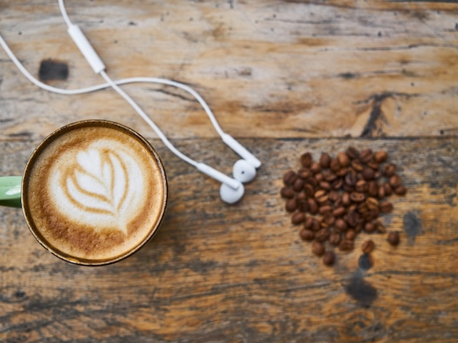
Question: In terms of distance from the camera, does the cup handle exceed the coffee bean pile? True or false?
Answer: False.

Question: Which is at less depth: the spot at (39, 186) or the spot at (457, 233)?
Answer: The spot at (39, 186) is the nearer one.

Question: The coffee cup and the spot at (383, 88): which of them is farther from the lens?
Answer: The spot at (383, 88), it's more distant.

